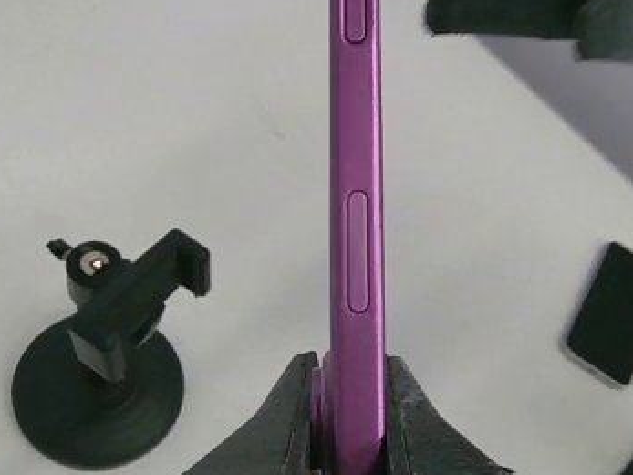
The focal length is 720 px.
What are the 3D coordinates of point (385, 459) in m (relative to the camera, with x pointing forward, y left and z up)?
(0.098, -0.010, -0.031)

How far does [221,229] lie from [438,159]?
229 millimetres

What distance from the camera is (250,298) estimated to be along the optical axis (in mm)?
560

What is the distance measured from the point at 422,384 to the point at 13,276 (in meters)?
0.31

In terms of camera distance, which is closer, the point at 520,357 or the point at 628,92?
the point at 520,357

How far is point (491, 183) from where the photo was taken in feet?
2.26

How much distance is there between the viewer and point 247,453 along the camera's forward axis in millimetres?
91

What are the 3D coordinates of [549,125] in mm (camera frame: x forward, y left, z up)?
(758, -249, 119)

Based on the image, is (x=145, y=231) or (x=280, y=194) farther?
(x=280, y=194)

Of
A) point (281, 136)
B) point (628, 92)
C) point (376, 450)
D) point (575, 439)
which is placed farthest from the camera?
point (628, 92)

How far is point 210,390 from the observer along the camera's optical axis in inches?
20.17

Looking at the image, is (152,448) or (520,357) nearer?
(152,448)

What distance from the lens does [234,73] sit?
2.252ft

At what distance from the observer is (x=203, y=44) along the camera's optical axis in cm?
69.7

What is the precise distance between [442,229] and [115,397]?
32.0cm

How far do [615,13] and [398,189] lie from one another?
0.48 meters

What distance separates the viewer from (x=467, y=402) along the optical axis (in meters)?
0.55

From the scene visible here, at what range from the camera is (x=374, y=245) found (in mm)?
112

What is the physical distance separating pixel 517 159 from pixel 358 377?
648 millimetres

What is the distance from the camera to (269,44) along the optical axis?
0.72m

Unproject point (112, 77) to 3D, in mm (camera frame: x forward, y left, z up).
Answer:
(649, 178, 139)

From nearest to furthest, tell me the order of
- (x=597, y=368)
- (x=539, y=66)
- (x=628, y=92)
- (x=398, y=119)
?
(x=597, y=368) → (x=398, y=119) → (x=628, y=92) → (x=539, y=66)

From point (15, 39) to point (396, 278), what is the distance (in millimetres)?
389
